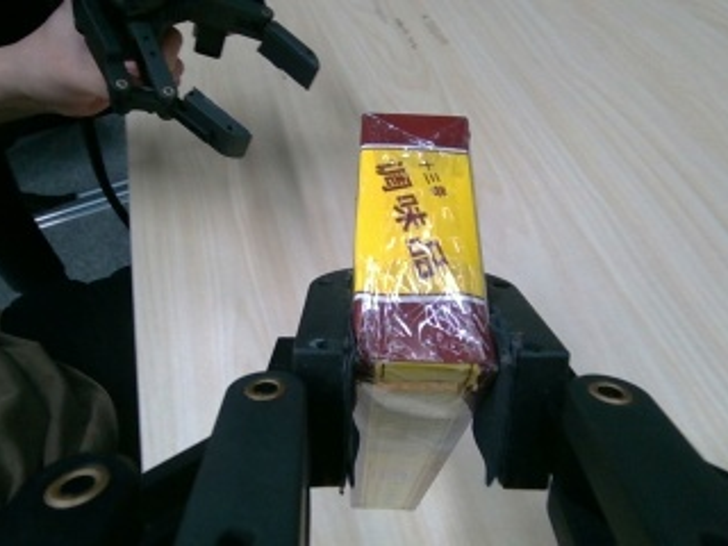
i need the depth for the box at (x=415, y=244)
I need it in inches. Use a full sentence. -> The depth of the box at (x=415, y=244) is 3.4 inches.
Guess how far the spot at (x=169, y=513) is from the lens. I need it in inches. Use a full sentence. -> Along the camera's viewing axis, the spot at (x=169, y=513) is 2.4 inches out.
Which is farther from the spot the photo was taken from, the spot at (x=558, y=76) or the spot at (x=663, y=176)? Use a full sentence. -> Comparing how far the spot at (x=558, y=76) and the spot at (x=663, y=176) are from the camera, the farther is the spot at (x=558, y=76).
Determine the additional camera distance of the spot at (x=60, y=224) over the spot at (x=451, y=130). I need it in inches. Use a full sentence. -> Subtracting the depth of the spot at (x=451, y=130) from that of the spot at (x=60, y=224) gives 42.7 inches.
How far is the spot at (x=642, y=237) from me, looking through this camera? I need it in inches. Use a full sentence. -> In camera coordinates, the spot at (x=642, y=237) has a depth of 11.9 inches.
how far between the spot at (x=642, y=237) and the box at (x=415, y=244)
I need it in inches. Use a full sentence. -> A string stretched from the spot at (x=642, y=237) to the box at (x=415, y=244) would measure 10.6 inches.
